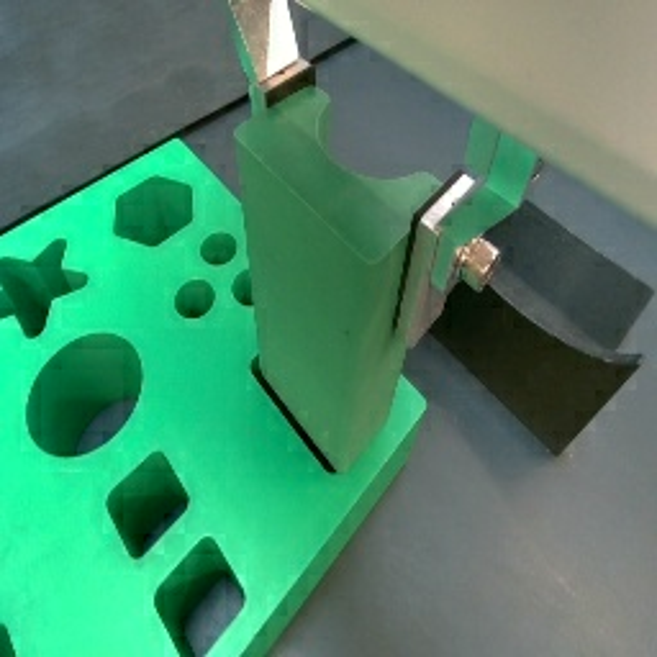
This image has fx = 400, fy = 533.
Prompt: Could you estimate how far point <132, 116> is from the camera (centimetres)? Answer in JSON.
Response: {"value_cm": 35.1}

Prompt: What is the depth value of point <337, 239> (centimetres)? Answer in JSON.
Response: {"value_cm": 10.7}

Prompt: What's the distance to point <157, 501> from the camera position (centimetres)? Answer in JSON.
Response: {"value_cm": 20.0}

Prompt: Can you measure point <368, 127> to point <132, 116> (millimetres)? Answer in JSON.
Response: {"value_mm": 217}

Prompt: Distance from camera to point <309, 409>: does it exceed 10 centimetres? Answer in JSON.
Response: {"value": true}

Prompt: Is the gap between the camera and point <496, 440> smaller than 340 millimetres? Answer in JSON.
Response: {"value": true}

